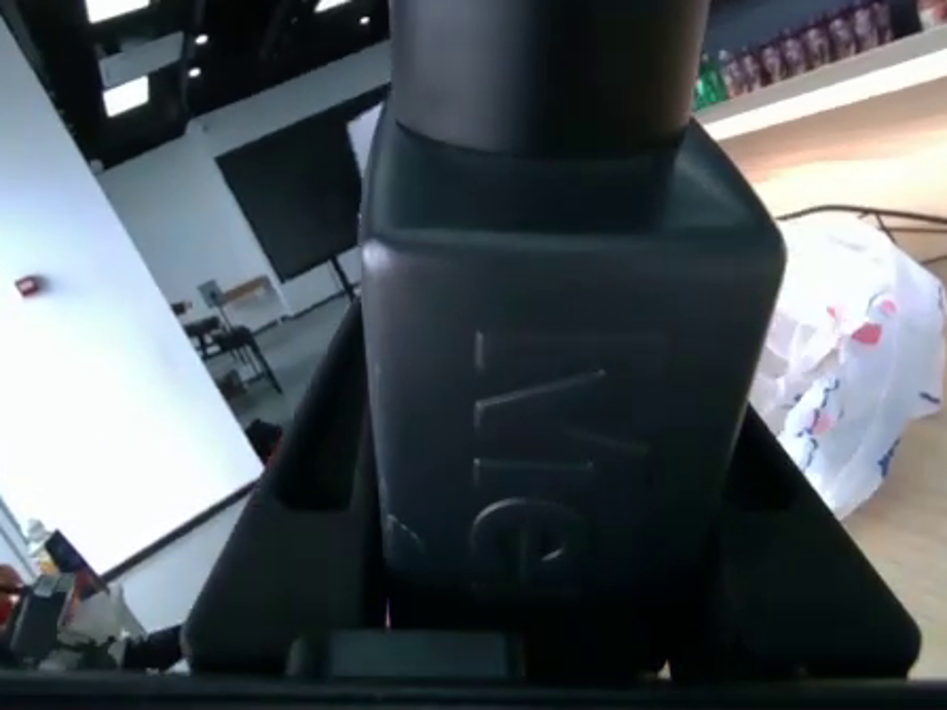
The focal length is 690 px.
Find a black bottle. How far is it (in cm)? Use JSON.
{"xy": [573, 244], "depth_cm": 5.6}
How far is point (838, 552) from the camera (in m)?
0.076
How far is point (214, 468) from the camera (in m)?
3.663
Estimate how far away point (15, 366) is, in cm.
330.2
